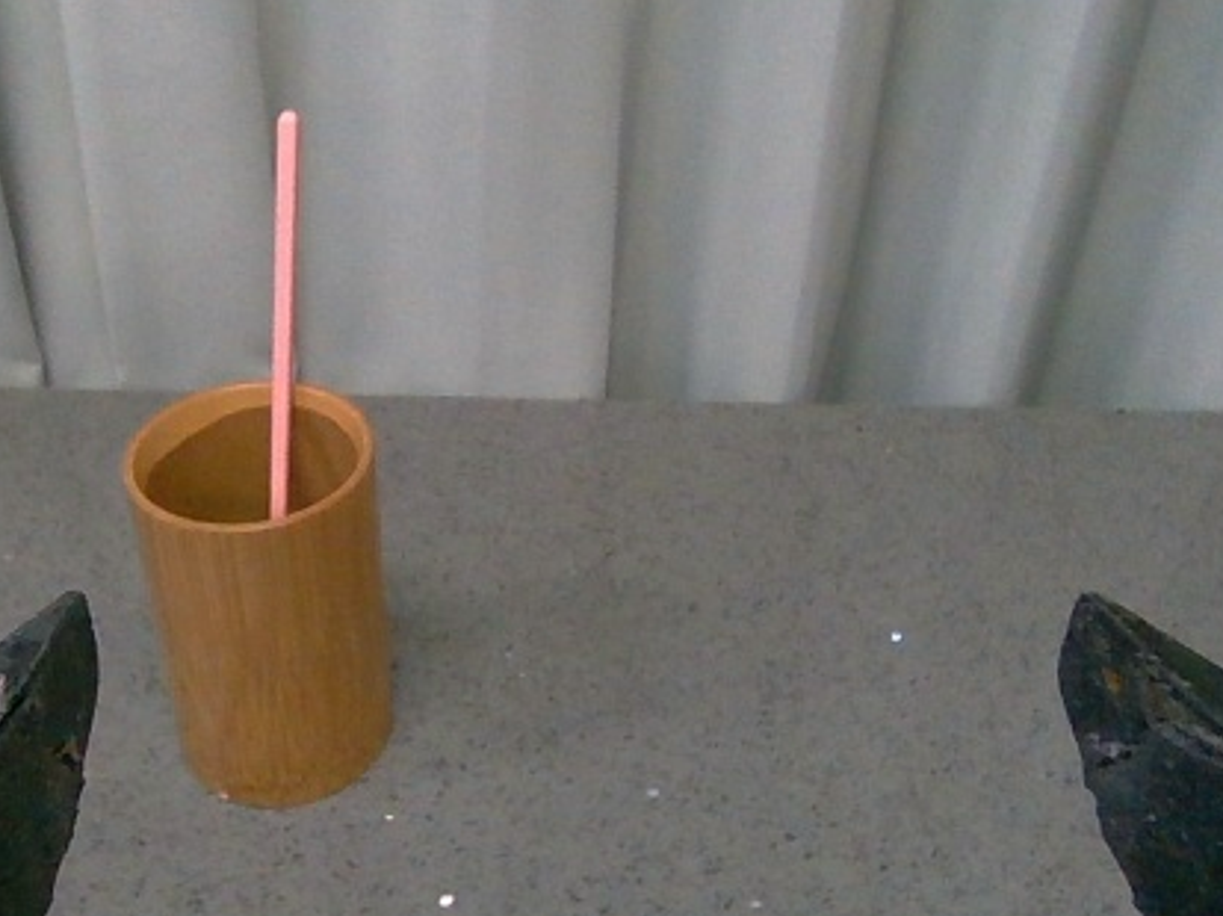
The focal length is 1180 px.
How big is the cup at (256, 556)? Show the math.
Actual span ≈ 14.9 cm
Endpoints: (243, 386), (276, 804)
Span in pixels = √((276 - 243)² + (804 - 386)²) = 419 px
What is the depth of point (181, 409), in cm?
40.7
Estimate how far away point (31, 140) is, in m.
0.60
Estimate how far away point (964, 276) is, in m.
0.64
